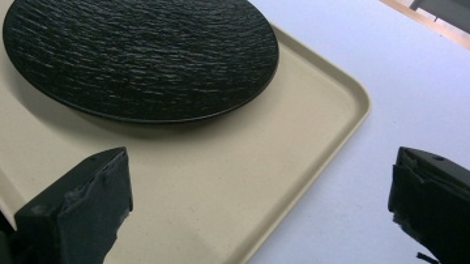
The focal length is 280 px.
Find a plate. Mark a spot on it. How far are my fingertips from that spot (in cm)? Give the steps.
Where the fingertips would meet: at (258, 164), depth ≈ 11.2 cm
Plate: at (141, 50), depth ≈ 23.1 cm
Forward = object depth - fingertip depth = 23.1 - 11.2 = 11.9 cm
Right of the fingertips ≈ -8.5 cm
Down from the fingertips ≈ -8.4 cm
Total distance = sqrt(forward^2 + right^2 + down^2) = sqrt(11.9^2 + (-8.5)^2 + (-8.4)^2) = 16.9 cm
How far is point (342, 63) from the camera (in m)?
0.301
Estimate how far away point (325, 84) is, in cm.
27.0
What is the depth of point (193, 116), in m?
0.182
